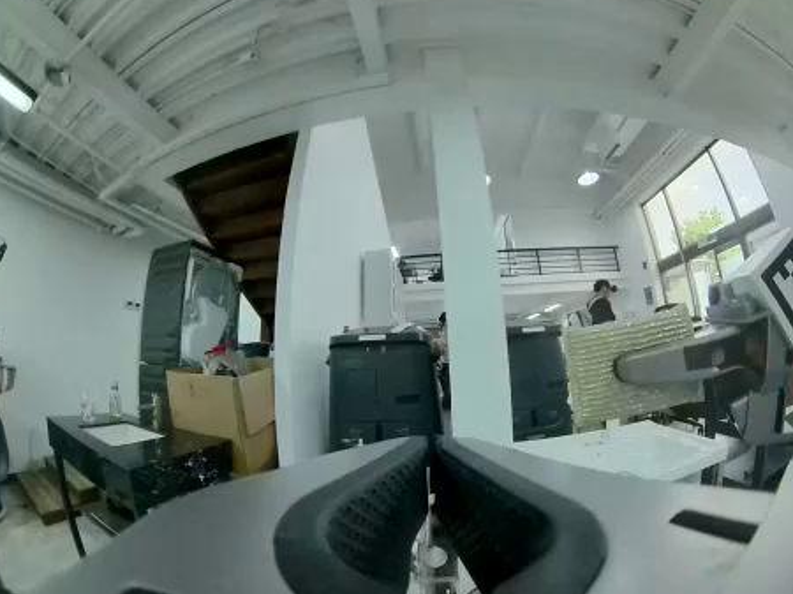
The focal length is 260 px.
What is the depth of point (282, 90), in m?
1.294
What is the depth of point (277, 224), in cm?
222.4
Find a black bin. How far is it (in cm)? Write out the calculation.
Location: (381, 376)
Endpoints: (331, 393), (436, 387)
Size in pixels = √((436 − 331)² + (393 − 387)²) = 105 px
True size ≈ 54.8 cm
Distance from the camera = focal length × true size / size in pixels = 260 × 54.8 / 105 = 135.7 cm
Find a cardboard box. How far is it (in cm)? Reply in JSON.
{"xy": [208, 404], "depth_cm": 99.5}
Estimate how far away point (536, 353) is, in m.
1.448
